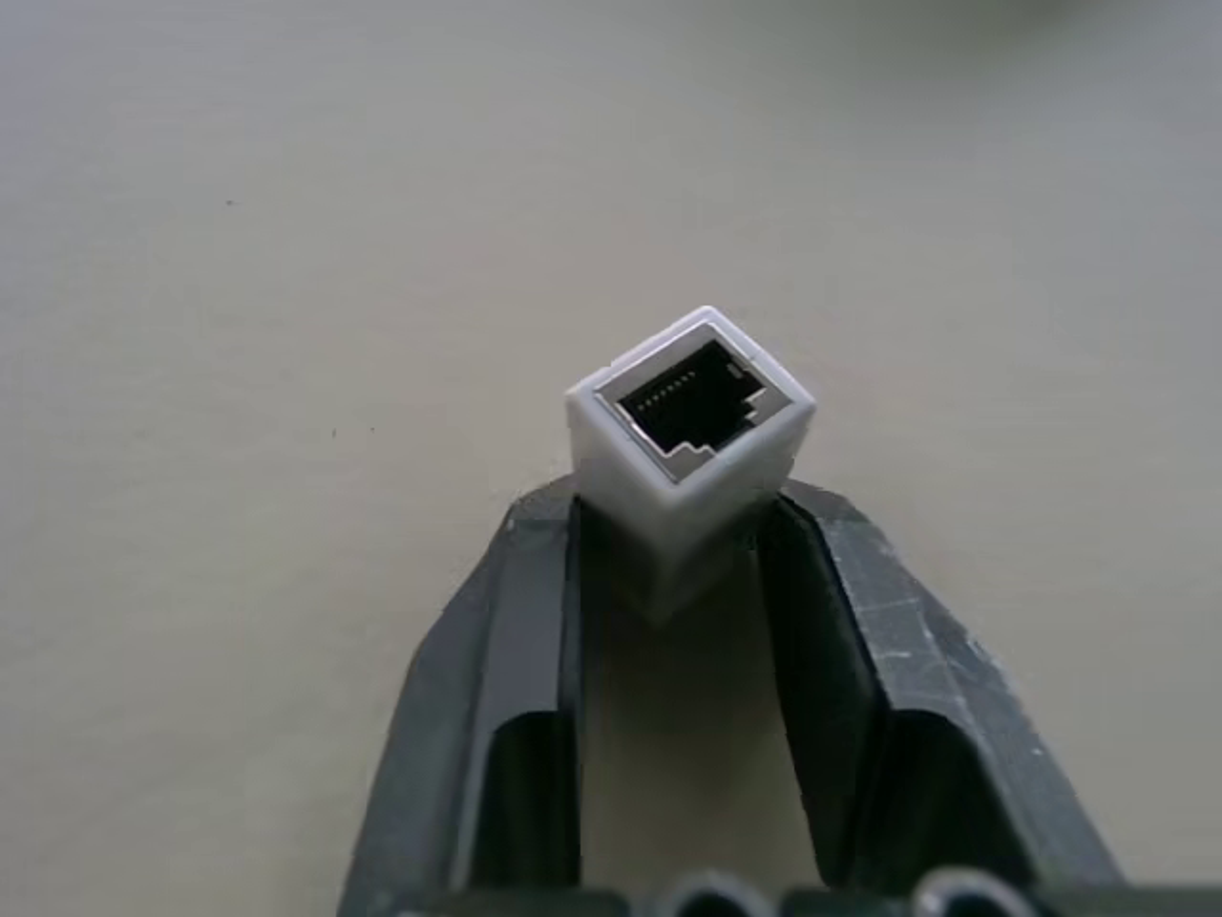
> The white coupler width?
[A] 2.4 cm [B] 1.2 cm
A
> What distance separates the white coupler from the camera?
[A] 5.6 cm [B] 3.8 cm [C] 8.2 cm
C
